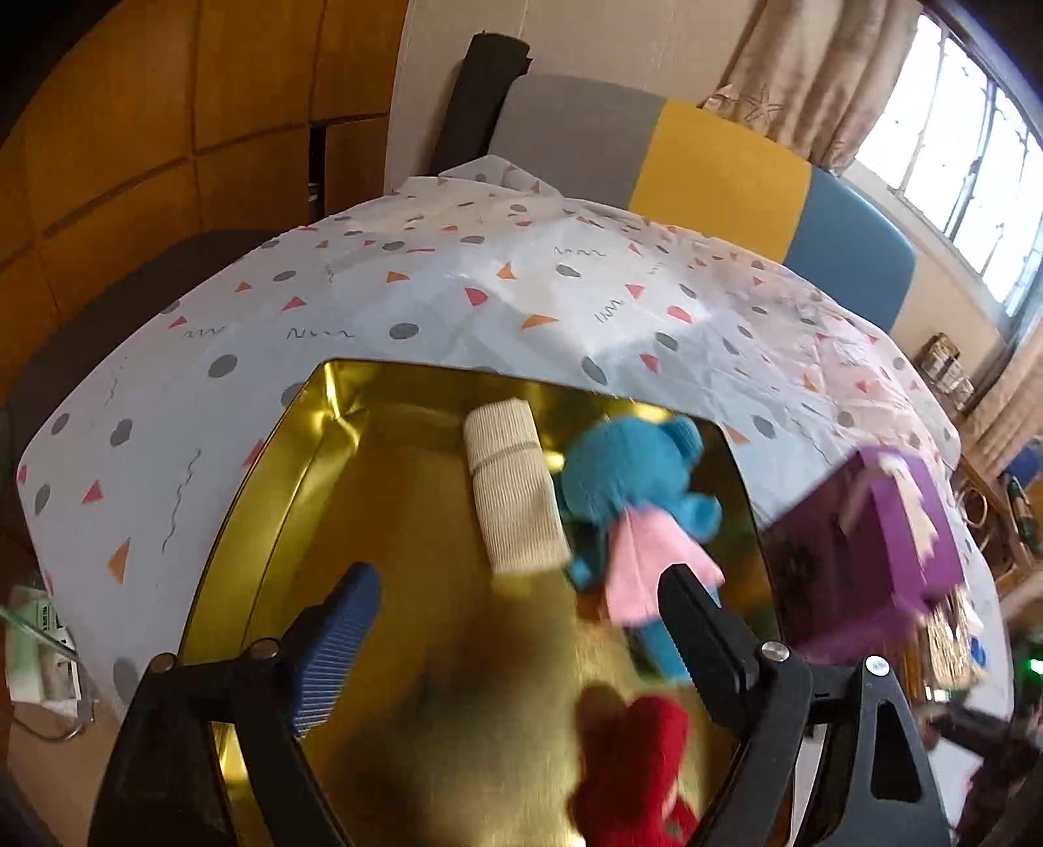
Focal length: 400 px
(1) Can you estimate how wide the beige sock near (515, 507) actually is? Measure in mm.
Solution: approximately 43 mm
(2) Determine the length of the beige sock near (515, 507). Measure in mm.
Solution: approximately 102 mm
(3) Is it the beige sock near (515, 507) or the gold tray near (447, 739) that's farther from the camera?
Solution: the beige sock
